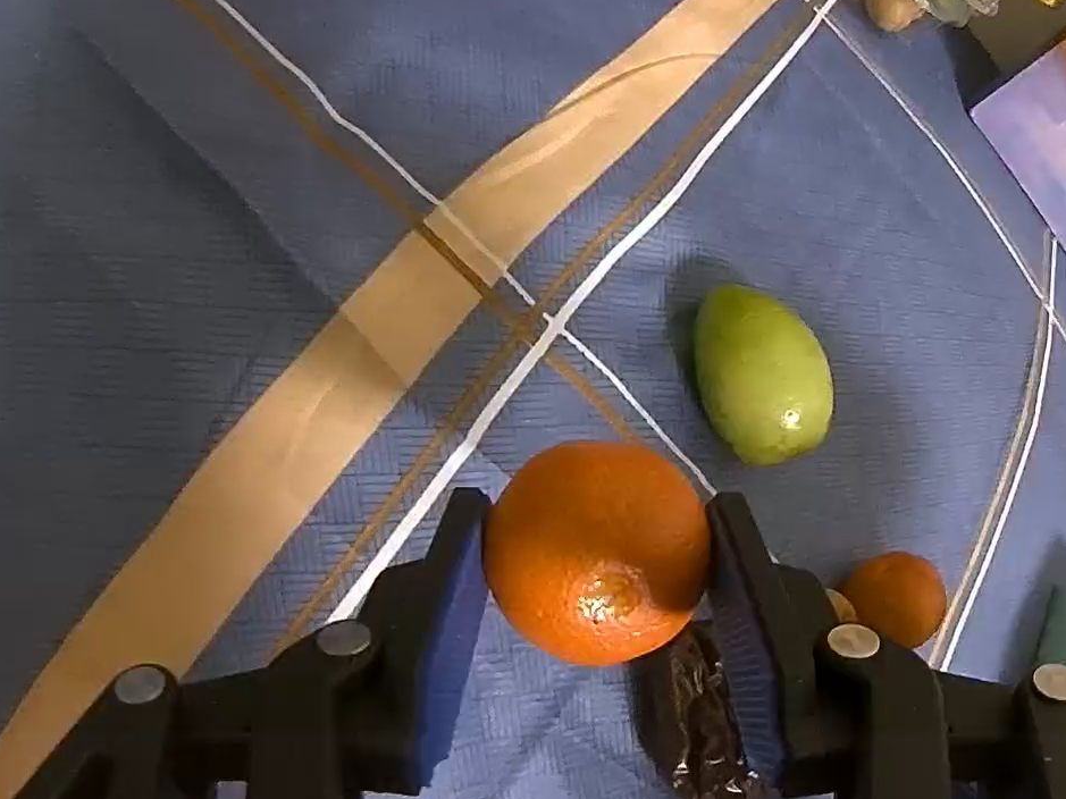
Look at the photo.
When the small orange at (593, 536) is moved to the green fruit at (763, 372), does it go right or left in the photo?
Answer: right
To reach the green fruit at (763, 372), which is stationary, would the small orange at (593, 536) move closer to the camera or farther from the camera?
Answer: farther
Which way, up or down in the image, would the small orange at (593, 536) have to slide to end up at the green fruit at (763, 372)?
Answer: up
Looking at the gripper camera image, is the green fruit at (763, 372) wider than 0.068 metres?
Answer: no
